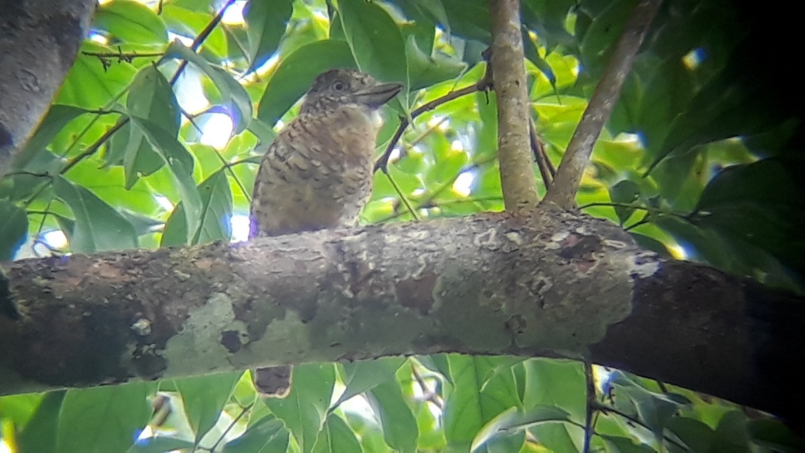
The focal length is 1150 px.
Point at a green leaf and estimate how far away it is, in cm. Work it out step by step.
Pixel: (149, 109)
Opposite edges: (126, 188), (158, 72)
Size in pixels = √((158 − 126)² + (188 − 72)²) = 120 px
True size ≈ 7.3 cm
Distance from the camera = focal length × true size ÷ size in pixels = 1150 × 7.3 ÷ 120 = 70.0 cm
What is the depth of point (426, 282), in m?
0.549
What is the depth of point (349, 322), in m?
0.553
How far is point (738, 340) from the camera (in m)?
0.500
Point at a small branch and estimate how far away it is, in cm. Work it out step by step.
Pixel: (429, 107)
Opposite edges: (374, 163), (490, 68)
Size in pixels = √((490 − 374)² + (163 − 68)²) = 150 px
True size ≈ 9.2 cm
Distance from the camera = focal length × true size ÷ size in pixels = 1150 × 9.2 ÷ 150 = 70.5 cm
